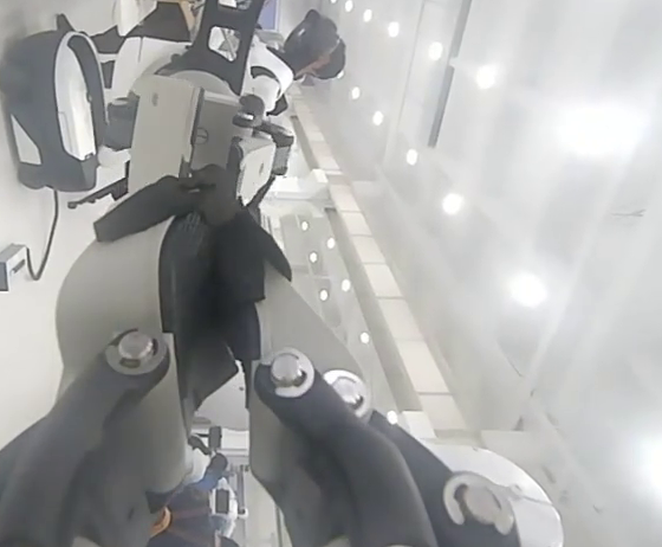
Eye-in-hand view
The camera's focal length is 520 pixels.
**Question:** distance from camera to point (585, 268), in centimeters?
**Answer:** That's 507.4cm.

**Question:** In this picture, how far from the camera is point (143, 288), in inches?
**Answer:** Approximately 4.0in.

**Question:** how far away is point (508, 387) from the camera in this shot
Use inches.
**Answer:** Point (508, 387) sits about 229.1in away.

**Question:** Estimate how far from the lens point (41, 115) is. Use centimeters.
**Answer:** It's 195.4cm away.

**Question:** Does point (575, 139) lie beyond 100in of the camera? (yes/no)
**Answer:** Yes

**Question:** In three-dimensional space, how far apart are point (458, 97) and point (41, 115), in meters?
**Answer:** Approximately 5.102m.

